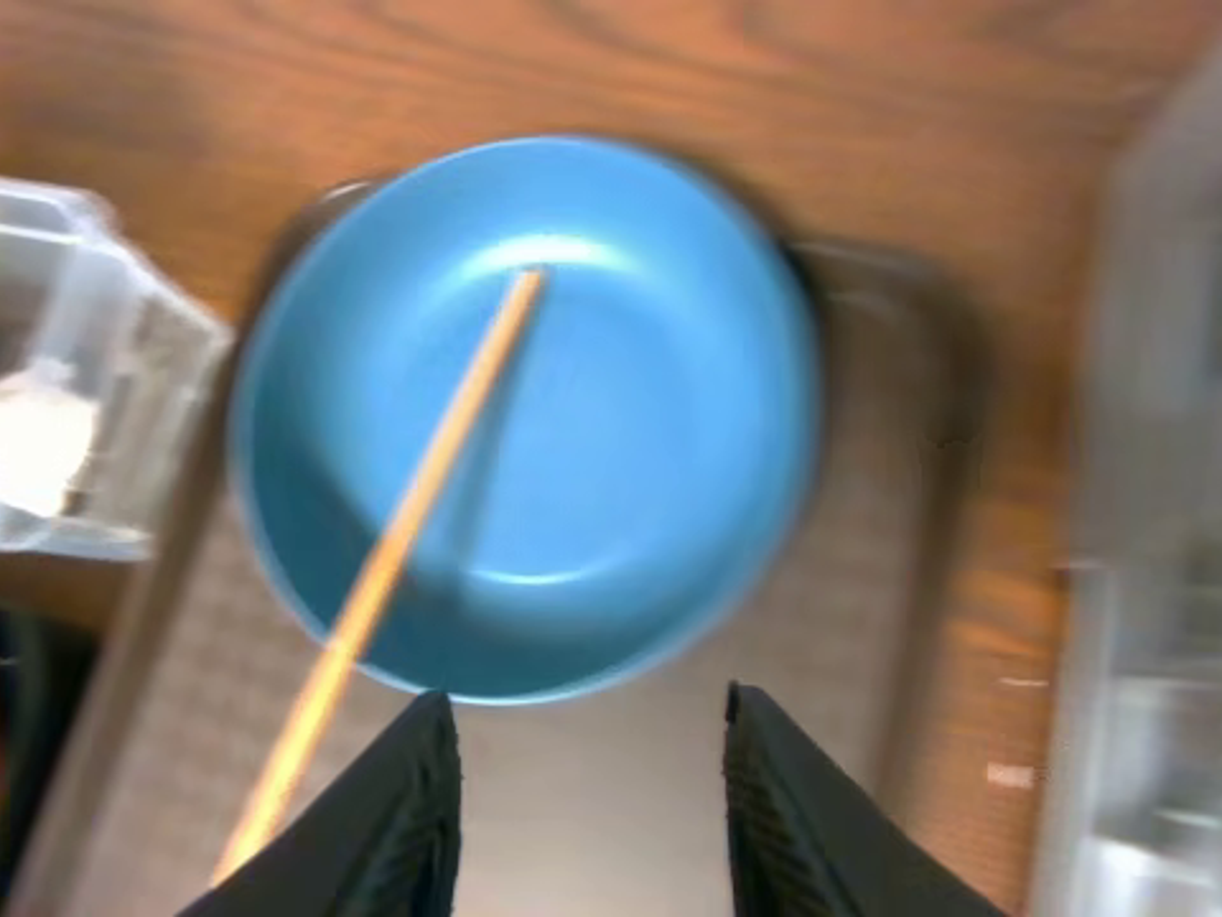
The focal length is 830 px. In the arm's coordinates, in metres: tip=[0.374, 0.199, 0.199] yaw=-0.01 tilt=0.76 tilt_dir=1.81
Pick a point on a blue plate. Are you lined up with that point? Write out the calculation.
Blue plate: pixel (607, 383)
Going straight down, the gripper lands at: (712, 727)
Error right in the picture ≈ -0.034 m
Error up in the picture ≈ 0.129 m
Picture right, in the arm's axes = (cos(yaw), sin(yaw)) = (cos(-0.01), sin(-0.01)) = (1.000, -0.010)
Picture up, in the arm's axes = (-sin(yaw), cos(yaw)) = (0.010, 1.000)
Move = error right × picture right + error up × picture up = -0.034 × (1.000, -0.010) + 0.129 × (0.010, 1.000) = (-0.033, 0.129) m
New position = tip + move = (0.374, 0.199) + (-0.033, 0.129) = (0.341, 0.328) m
Distance to move = √((-0.033)² + 0.129²) = 0.133 m
Lined up (within 0.02 m)? 0.133 ≥ 0.02, so no
